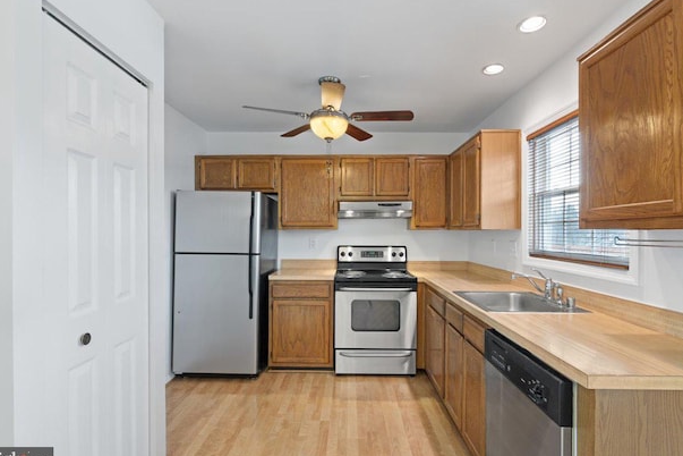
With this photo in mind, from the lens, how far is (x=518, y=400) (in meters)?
1.57

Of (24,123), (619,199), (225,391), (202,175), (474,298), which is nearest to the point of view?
(24,123)

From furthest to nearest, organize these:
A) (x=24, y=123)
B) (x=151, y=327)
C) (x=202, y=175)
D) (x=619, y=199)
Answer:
(x=202, y=175)
(x=151, y=327)
(x=619, y=199)
(x=24, y=123)

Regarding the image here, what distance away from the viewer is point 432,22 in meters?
2.04

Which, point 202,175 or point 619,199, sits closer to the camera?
point 619,199

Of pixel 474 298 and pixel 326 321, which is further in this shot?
pixel 326 321

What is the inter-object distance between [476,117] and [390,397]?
2.75 metres

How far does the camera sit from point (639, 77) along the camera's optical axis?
1.35 metres

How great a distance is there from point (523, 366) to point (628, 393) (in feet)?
1.26

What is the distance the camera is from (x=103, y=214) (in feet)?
5.06

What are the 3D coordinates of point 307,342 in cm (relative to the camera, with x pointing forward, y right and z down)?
(361, -33, 110)

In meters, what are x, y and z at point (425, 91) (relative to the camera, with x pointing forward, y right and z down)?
(3.06, 0.68, -1.11)

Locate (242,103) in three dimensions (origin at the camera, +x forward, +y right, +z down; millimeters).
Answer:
(3329, -879, -1104)

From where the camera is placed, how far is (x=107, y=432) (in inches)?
61.1

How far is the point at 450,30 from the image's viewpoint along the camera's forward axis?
83.8 inches

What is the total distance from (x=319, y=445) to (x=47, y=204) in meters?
2.04

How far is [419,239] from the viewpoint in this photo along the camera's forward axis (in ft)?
14.1

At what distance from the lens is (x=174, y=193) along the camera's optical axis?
3491mm

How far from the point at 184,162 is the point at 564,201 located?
3.32 m

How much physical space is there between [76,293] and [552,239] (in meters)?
2.73

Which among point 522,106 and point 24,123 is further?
point 522,106

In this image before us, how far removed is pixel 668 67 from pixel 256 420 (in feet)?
9.62

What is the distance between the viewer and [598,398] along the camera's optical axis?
1.16m
